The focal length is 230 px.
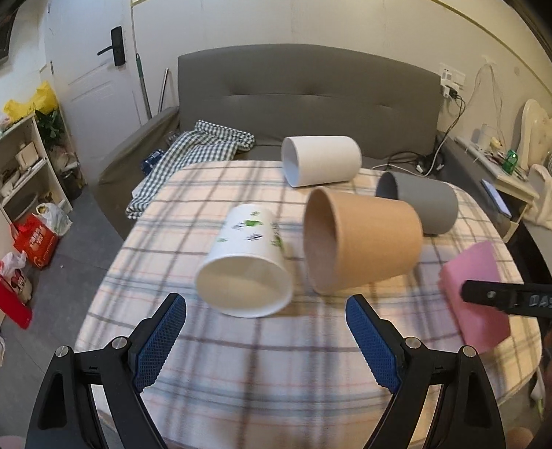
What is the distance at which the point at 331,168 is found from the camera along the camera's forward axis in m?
0.283

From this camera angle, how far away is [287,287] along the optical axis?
0.152 metres

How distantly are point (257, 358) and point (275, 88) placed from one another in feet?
2.942

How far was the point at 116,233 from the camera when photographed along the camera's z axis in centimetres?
95.1

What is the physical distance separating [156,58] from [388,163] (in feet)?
3.862

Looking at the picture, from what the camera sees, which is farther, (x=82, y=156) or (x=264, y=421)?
(x=82, y=156)

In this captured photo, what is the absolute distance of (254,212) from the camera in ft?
0.622

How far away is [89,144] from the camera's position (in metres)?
1.137

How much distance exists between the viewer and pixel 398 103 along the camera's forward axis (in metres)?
0.719

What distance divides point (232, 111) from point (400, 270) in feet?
2.930

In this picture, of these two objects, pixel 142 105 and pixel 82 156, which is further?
pixel 82 156

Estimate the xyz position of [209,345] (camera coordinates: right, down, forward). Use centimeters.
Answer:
(-5.1, 9.4, 15.3)

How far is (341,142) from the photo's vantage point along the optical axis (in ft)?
0.942

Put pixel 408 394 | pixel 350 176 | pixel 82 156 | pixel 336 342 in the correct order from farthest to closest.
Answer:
pixel 82 156 > pixel 350 176 > pixel 336 342 > pixel 408 394

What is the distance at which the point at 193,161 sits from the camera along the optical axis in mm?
694

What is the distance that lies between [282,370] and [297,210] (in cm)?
18.6

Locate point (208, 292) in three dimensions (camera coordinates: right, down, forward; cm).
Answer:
(-5.1, 5.2, 16.1)

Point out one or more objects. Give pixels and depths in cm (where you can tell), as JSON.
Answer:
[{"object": "tan cup", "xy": [361, 241], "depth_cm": 14.5}, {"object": "side table", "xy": [501, 168]}, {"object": "grey sofa", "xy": [310, 87], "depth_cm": 75.7}, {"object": "pink cup", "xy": [477, 265]}, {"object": "grey cup", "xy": [420, 204], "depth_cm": 20.9}, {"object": "plaid-covered table", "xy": [259, 373], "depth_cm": 13.9}]
